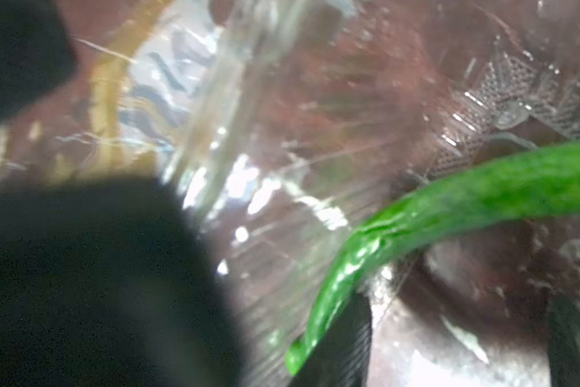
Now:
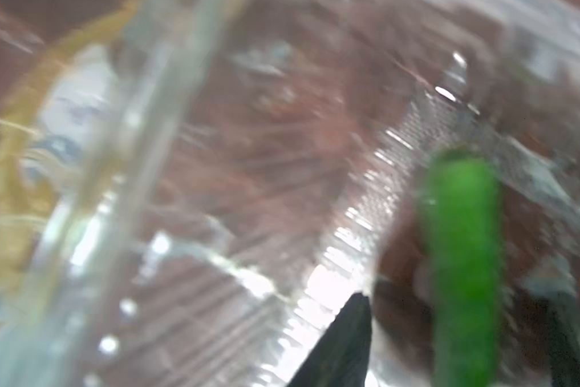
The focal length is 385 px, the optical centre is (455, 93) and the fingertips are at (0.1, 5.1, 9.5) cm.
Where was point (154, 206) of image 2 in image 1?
[249, 138]
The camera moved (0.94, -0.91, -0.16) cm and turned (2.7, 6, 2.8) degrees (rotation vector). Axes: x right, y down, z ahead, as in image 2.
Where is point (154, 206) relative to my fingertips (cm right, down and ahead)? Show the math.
Match in image 1: (249, 138)
Lens distortion: small, but non-square pixels can throw off triangulation
Depth ≈ 10.8 cm
Right of the camera ≈ -8.5 cm
Down from the camera ≈ 3.0 cm
Offset = (right, down, depth) - fingertips = (-8.5, 3.0, 10.8) - (0.1, 5.1, 9.5) = (-8.6, -2.1, 1.3) cm
Between the fingers? no
